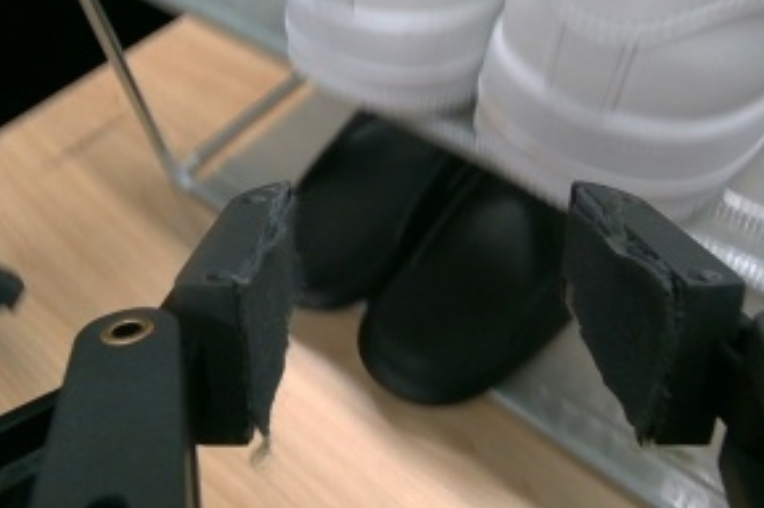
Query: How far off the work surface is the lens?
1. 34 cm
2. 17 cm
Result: 1.
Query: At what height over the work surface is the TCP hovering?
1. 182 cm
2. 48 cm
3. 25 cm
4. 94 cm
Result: 3.
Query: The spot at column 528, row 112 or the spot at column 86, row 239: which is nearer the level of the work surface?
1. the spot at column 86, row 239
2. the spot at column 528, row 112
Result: 1.
